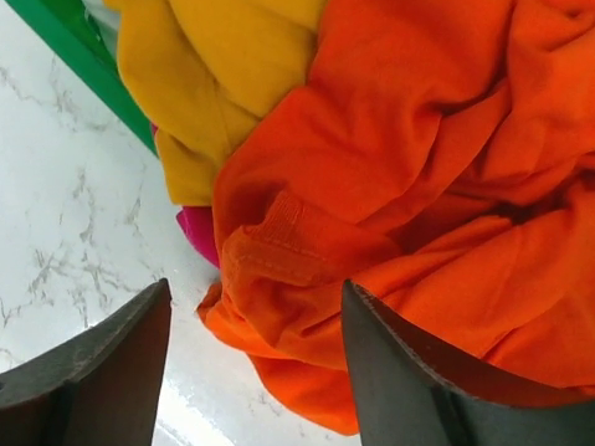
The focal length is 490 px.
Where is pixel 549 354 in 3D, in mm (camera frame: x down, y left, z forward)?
(49, -94, 187)

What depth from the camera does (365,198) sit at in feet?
0.596

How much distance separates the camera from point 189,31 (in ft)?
0.582

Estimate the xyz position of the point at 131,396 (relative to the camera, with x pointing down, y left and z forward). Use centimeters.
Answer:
(3.7, 3.5, 10.0)

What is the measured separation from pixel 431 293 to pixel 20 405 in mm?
147

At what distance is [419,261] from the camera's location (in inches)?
7.11

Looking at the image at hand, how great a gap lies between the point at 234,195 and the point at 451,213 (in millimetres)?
92

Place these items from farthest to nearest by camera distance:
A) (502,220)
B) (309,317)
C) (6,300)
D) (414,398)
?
(6,300) → (502,220) → (309,317) → (414,398)

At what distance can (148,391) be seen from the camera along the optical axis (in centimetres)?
11.5

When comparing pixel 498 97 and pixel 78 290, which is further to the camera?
pixel 78 290

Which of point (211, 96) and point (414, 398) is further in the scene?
point (211, 96)

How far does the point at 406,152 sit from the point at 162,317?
104mm

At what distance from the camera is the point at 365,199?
182mm

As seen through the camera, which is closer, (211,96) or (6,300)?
(211,96)

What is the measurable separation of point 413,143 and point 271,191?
54 millimetres

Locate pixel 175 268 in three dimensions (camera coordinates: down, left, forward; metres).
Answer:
(0.026, 0.070, 0.275)

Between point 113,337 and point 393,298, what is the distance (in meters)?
0.106

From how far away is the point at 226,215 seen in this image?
177 millimetres

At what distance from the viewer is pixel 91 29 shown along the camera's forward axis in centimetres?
22.1

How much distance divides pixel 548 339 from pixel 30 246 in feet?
0.850

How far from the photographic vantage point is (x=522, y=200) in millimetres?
201

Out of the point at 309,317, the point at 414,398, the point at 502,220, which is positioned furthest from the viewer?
the point at 502,220

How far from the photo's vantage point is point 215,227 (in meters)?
0.183
